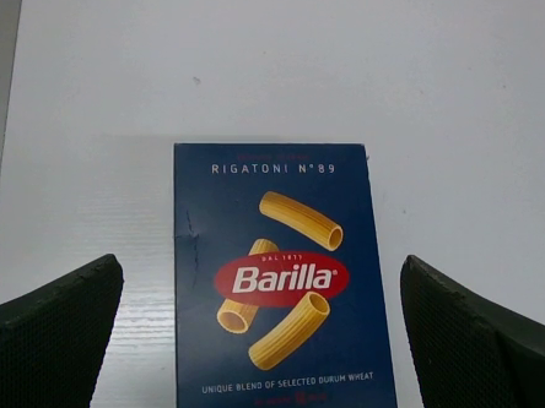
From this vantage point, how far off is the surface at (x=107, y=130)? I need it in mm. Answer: 399 millimeters
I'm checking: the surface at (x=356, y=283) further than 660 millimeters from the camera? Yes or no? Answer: No
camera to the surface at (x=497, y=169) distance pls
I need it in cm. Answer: 44.9 centimeters
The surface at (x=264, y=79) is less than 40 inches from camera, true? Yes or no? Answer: Yes
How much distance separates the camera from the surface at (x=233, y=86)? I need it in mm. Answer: 430 millimeters
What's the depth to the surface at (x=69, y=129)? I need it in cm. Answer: 39.4 centimeters
